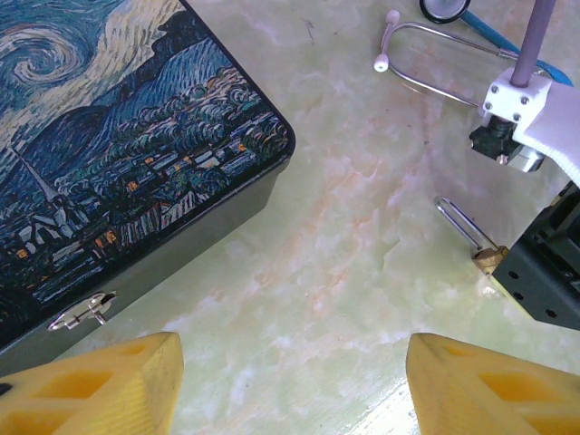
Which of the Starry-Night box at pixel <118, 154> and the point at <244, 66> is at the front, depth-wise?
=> The Starry-Night box at pixel <118, 154>.
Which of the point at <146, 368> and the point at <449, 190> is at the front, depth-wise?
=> The point at <146, 368>.
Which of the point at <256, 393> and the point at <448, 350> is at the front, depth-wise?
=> The point at <448, 350>.
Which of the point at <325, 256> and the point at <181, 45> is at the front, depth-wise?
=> The point at <181, 45>.
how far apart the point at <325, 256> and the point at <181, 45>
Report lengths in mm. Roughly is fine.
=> Approximately 155 millimetres.
